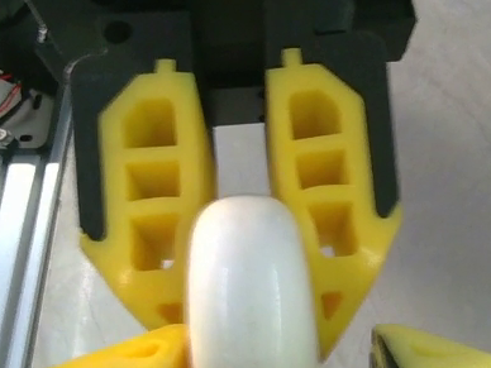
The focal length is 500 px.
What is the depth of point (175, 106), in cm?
10.0
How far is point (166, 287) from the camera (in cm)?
9.8
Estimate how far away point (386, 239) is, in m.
0.101
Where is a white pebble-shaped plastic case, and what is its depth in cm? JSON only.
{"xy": [249, 295], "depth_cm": 7.5}
